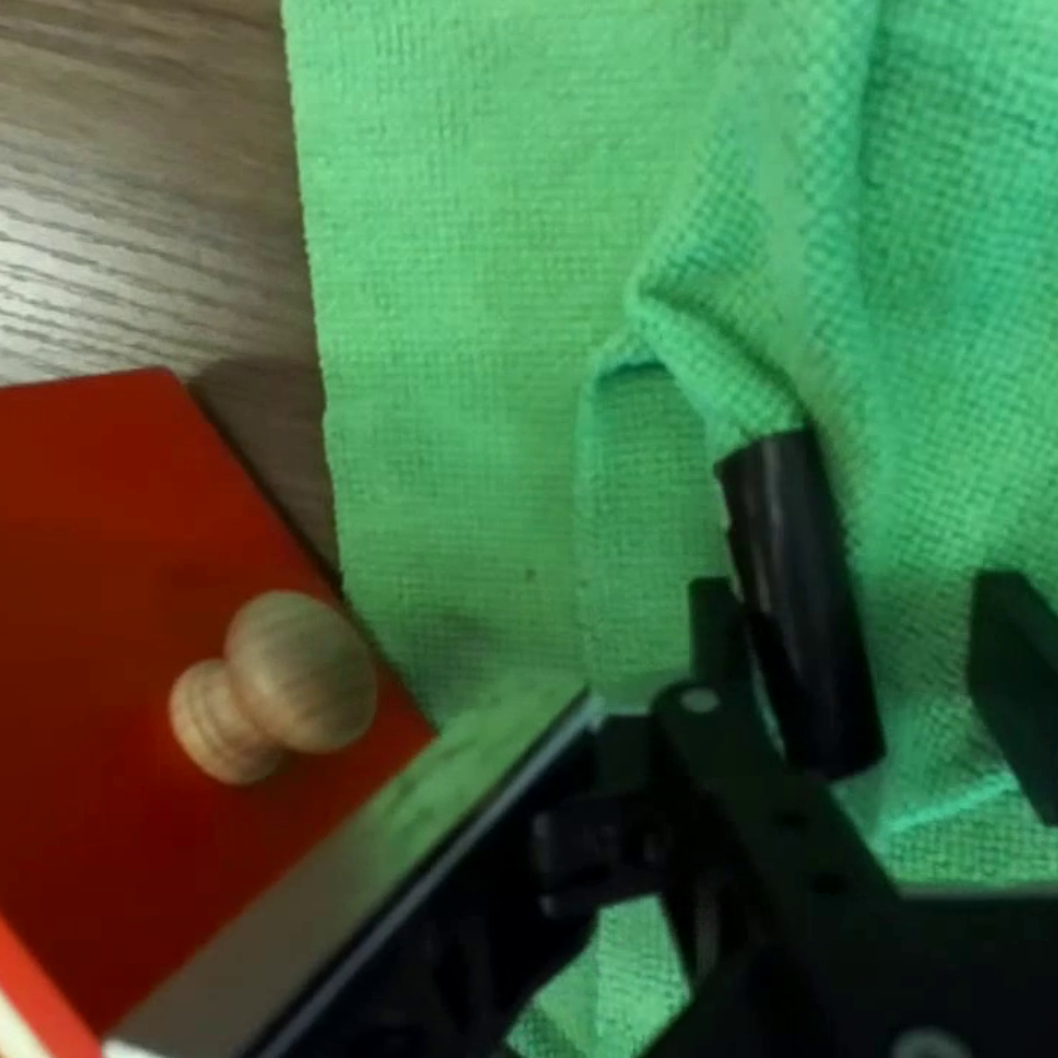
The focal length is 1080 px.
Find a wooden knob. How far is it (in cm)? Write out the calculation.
Position in the image: (300, 678)
Endpoints: (226, 631), (322, 754)
Size in the image = sqrt((322 - 226)^2 + (754 - 631)^2) = 156 px
Physical size: about 2.1 cm
Depth = focal length * physical size / size in the image = 1080 * 2.1 / 156 = 14.5 cm
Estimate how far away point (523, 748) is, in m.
0.113
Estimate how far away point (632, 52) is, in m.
0.160
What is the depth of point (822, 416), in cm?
15.8
